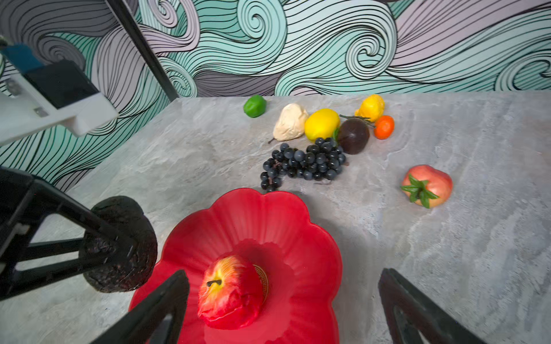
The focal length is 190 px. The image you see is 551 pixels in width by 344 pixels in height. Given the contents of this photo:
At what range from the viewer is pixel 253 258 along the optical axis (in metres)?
0.293

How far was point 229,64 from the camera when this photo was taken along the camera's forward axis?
638mm

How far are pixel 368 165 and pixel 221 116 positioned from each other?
17.70 inches

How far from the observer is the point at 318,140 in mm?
365

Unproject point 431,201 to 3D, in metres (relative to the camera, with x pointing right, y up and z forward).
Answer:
(0.211, -0.041, 0.270)

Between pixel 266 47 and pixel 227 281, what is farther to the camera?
pixel 266 47

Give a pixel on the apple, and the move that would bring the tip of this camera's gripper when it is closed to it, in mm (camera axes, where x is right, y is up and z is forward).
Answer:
[230,291], offset (-53, -69, 109)

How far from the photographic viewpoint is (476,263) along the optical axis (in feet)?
0.781

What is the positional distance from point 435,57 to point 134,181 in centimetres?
76.4

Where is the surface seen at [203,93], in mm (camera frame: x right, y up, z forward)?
(-301, 281, 756)

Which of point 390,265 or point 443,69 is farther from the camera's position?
point 443,69

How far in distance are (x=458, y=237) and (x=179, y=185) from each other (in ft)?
1.644

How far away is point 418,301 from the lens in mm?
73

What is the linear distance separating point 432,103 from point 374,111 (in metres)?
0.165

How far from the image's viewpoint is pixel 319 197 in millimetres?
344

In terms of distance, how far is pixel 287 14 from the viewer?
496 millimetres

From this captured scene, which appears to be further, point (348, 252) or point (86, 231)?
point (348, 252)

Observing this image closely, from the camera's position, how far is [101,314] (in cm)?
28.1
